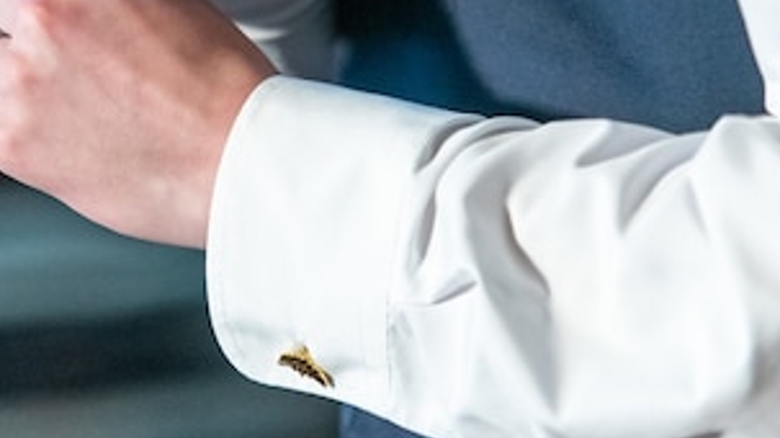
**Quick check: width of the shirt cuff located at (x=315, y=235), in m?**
0.065

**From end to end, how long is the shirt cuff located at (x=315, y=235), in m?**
0.100

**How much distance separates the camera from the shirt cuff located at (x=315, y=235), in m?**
0.858

